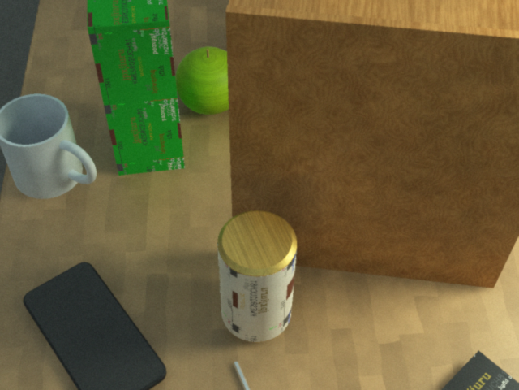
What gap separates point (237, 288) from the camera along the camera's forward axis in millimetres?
628

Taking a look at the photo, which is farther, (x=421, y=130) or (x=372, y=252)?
(x=372, y=252)

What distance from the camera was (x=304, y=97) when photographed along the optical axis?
1.871 feet

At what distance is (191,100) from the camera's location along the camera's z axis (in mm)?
840

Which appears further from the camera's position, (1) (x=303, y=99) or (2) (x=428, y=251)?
(2) (x=428, y=251)

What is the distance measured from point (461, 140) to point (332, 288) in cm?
21.8

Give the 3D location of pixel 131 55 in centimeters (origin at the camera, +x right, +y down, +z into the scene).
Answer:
(-11.8, -12.8, 69.4)

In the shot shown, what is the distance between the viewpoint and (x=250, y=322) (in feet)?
2.18

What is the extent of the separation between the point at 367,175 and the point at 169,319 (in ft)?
0.77

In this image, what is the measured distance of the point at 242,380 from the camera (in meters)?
0.67

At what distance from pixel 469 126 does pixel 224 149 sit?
339 mm

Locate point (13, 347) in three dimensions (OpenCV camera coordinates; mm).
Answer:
(-227, 140, 692)

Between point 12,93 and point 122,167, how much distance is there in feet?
4.22

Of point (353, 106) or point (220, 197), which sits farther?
point (220, 197)

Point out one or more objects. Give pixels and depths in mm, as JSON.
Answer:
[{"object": "mug", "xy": [47, 158], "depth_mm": 755}, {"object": "box", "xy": [137, 83], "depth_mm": 721}]

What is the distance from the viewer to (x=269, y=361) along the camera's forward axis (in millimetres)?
686

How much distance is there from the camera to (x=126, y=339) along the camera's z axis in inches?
27.15

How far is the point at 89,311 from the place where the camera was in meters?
0.71
